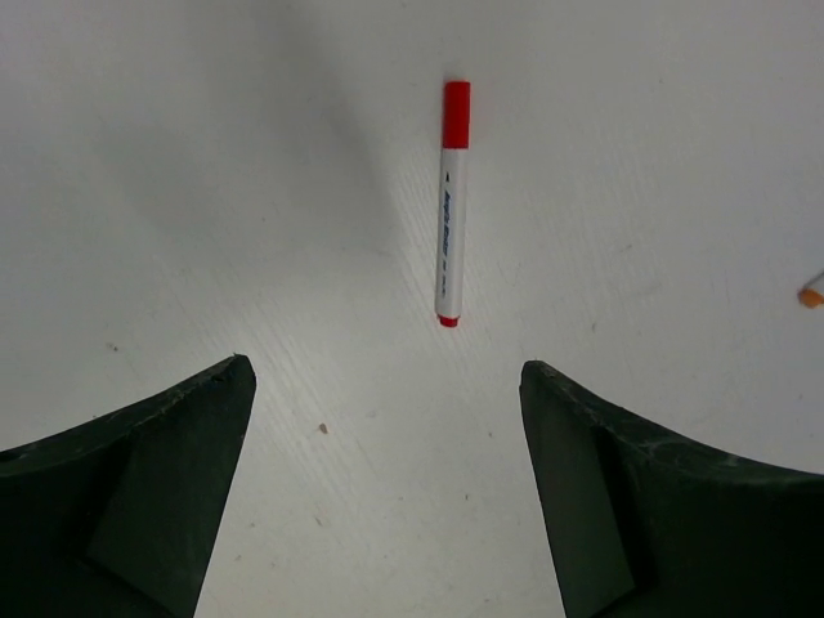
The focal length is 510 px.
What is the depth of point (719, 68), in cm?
25.6
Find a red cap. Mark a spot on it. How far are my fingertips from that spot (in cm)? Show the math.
Where the fingertips would meet: pixel (384, 370), depth ≈ 14.9 cm
Red cap: pixel (456, 90), depth ≈ 23.8 cm
Forward = object depth - fingertip depth = 23.8 - 14.9 = 8.9 cm
Right of the fingertips ≈ 3.1 cm
Down from the fingertips ≈ -12.2 cm
Straight-line distance = √(forward² + right² + down²) = √(8.9² + 3.1² + (-12.2)²) = 15.4 cm
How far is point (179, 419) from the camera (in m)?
0.105
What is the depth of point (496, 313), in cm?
28.4
